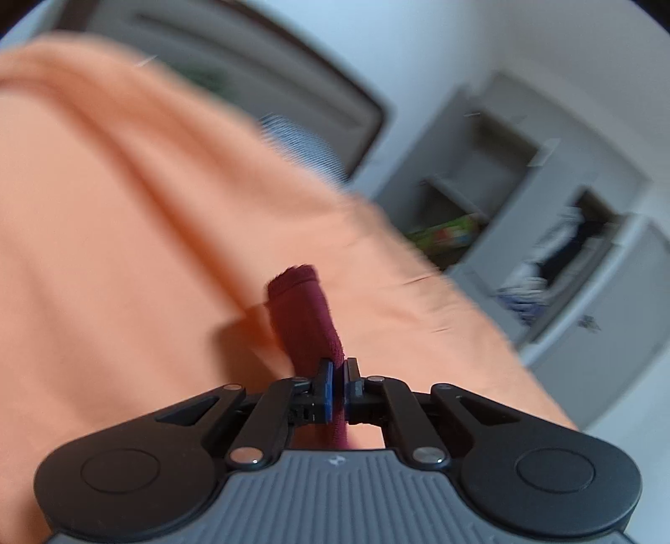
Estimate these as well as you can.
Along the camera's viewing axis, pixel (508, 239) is 7.6 ft out.
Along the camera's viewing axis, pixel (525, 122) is 7.0 ft out.
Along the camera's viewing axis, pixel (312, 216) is 1.7 ft out.
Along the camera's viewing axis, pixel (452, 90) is 6.9 ft out.
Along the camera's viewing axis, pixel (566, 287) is 6.8 ft out.
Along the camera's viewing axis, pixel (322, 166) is 4.0 ft out.
